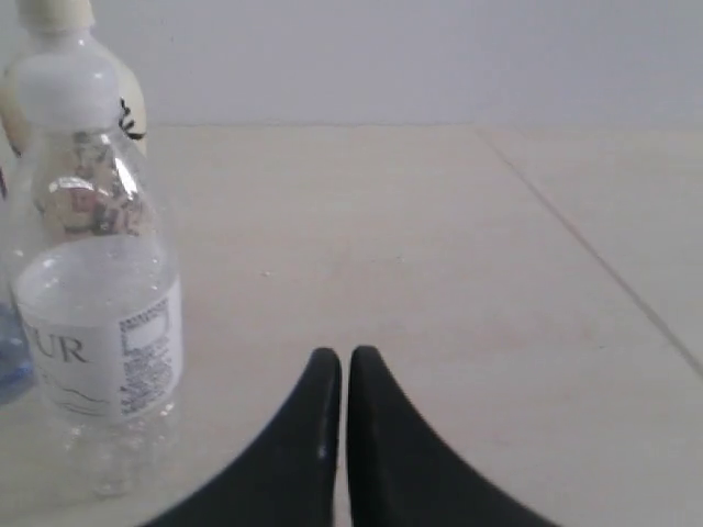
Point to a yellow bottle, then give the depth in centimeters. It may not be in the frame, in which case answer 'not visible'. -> (131, 92), 27 centimeters
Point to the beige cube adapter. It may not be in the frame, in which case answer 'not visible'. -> not visible
